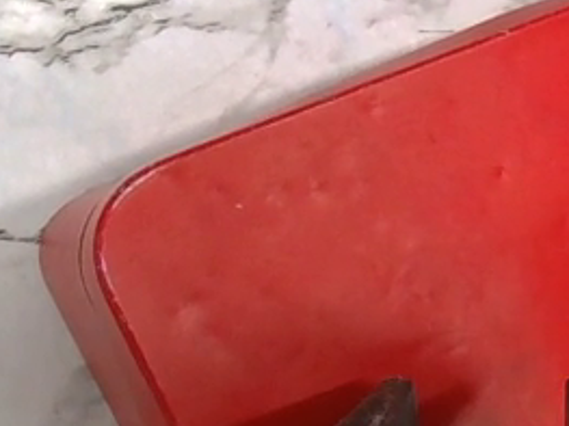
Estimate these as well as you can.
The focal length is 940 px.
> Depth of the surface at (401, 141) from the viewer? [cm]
15.3 cm
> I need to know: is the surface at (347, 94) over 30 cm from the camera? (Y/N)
N
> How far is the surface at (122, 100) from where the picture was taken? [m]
0.205 m
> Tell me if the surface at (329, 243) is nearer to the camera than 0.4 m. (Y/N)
Y
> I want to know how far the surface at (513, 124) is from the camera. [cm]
16.0 cm
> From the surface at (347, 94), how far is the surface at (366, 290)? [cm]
3.1 cm
